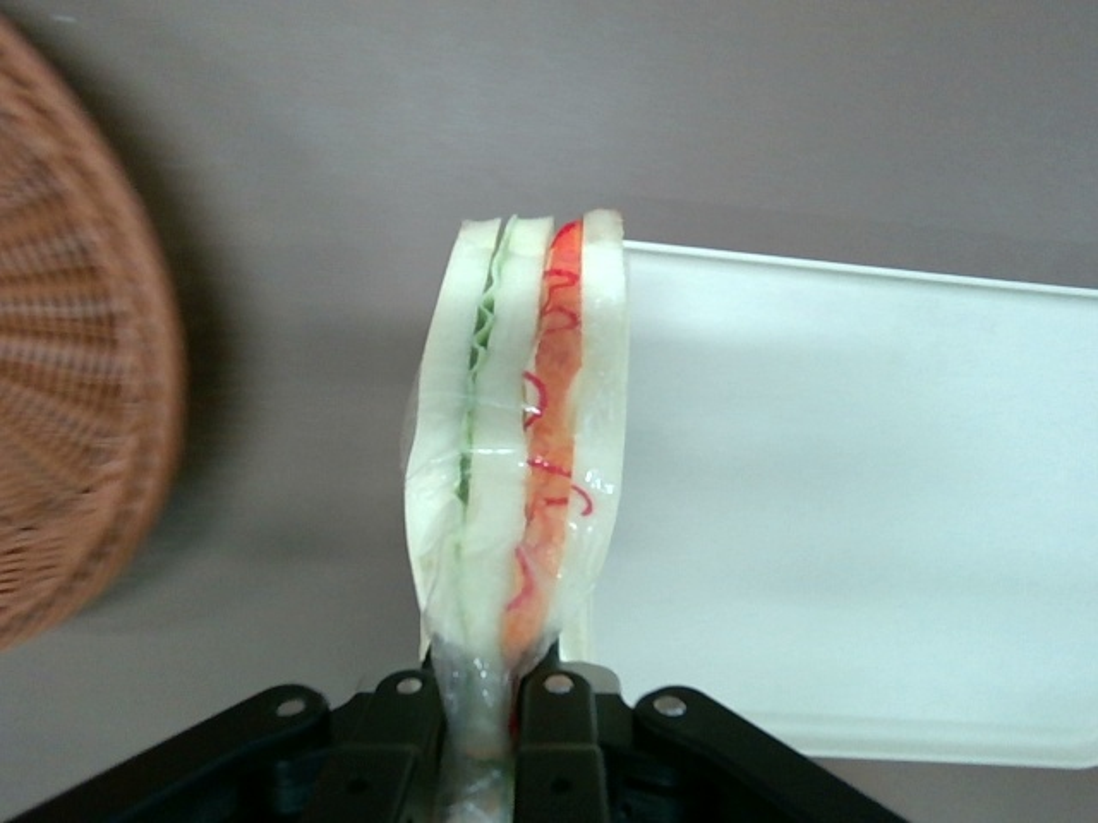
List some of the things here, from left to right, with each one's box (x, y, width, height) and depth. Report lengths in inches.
- brown wicker basket: [0, 17, 184, 631], 11.3 in
- white rectangular tray: [594, 243, 504, 523], 13.3 in

